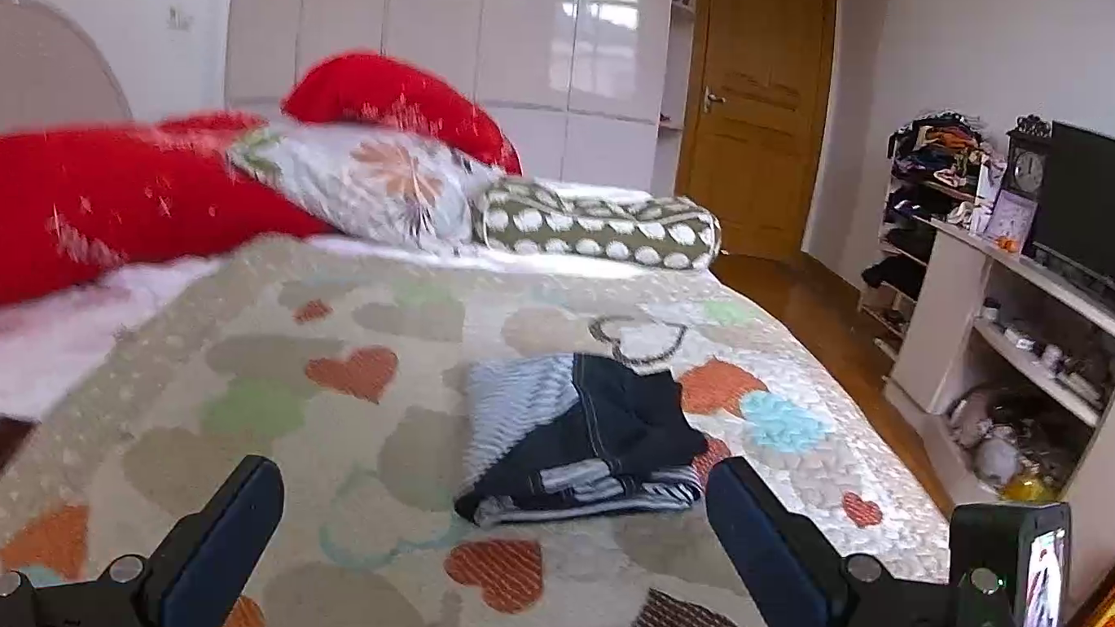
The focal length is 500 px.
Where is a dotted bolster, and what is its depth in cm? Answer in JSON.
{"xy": [599, 227], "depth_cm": 80.8}
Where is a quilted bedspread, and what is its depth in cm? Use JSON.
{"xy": [370, 549], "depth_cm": 28.1}
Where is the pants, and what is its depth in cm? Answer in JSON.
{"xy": [586, 439], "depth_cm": 32.5}
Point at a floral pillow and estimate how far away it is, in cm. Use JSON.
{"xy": [370, 178], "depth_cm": 78.1}
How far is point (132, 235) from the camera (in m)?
0.601
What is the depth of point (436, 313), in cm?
58.5
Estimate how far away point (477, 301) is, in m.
0.625
